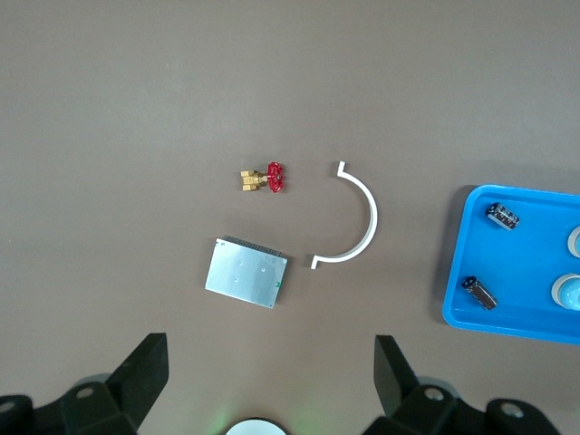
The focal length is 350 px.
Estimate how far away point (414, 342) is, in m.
0.675
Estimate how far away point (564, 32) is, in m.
0.568
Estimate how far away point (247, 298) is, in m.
0.636
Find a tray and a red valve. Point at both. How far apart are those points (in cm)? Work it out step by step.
Tray: at (518, 263), depth ≈ 63.6 cm
Red valve: at (275, 168), depth ≈ 59.4 cm
Gap in the image plane ≈ 47.3 cm
Depth gap = 63.6 − 59.4 = 4.2 cm
Straight-line distance = √(gap in the image plane² + depth gap²) = √(47.3² + 4.2²) = 47.5 cm
